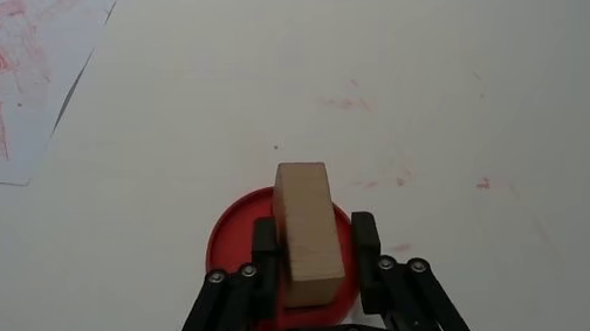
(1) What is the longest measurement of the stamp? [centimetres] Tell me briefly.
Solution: Maybe 5.2 cm.
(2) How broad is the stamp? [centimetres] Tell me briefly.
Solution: 2.1 cm or so.
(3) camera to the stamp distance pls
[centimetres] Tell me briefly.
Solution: Close to 16.4 cm.
